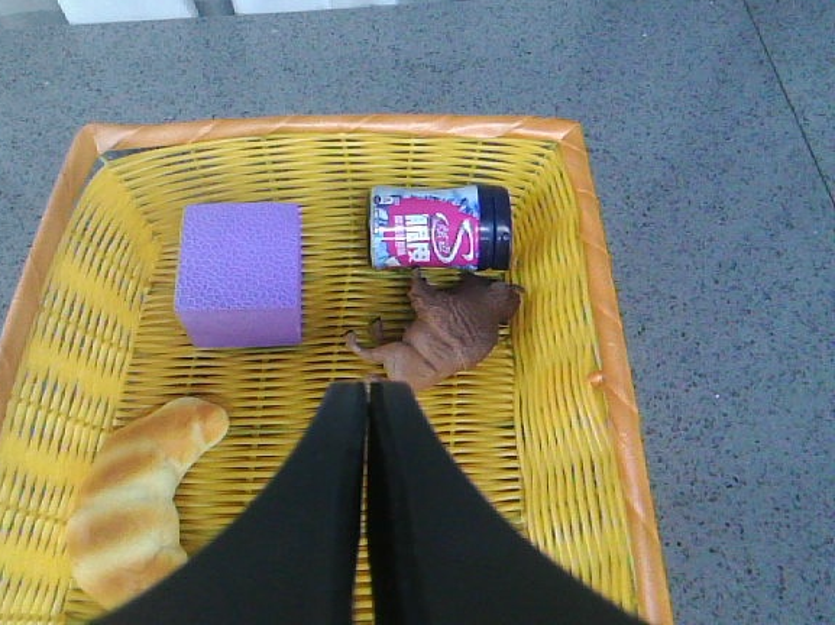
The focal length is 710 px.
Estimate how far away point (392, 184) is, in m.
0.424
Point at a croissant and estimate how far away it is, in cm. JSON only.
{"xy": [122, 530], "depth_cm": 31.7}
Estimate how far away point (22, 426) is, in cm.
33.3
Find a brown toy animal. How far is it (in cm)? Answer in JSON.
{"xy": [450, 336], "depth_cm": 37.0}
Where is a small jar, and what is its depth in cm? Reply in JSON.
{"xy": [427, 227], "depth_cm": 38.8}
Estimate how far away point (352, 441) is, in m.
0.091
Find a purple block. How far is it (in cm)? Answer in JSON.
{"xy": [238, 281], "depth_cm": 35.5}
